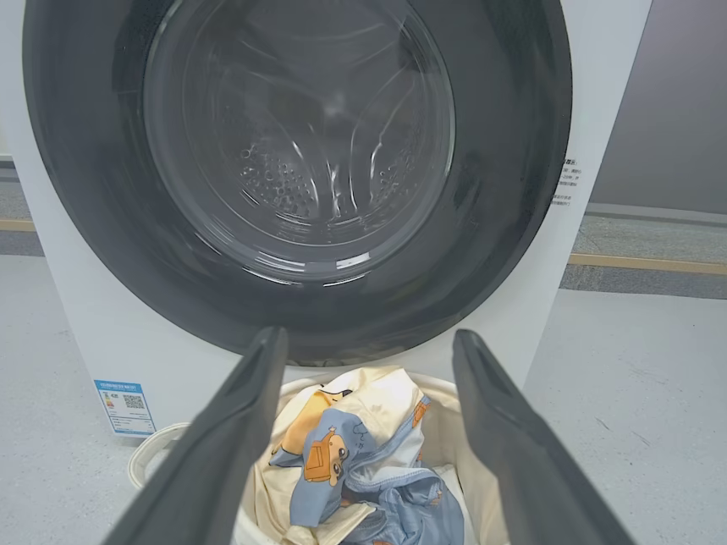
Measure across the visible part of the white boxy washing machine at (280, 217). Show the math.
Physical span ≈ 59.0 cm
Opposite edges: (33, 217), (581, 217)
Span in the image = 581 − 33 = 548 px
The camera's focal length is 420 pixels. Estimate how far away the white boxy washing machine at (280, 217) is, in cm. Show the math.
Depth = focal length × physical span ÷ span in the image = 420 × 59.0 ÷ 548 = 45.2 cm
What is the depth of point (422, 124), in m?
0.396
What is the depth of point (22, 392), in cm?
74.9
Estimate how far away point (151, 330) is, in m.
0.523
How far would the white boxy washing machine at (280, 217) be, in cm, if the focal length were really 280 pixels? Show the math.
Depth = focal length × physical span ÷ span in the image = 280 × 59.0 ÷ 548 = 30.1 cm
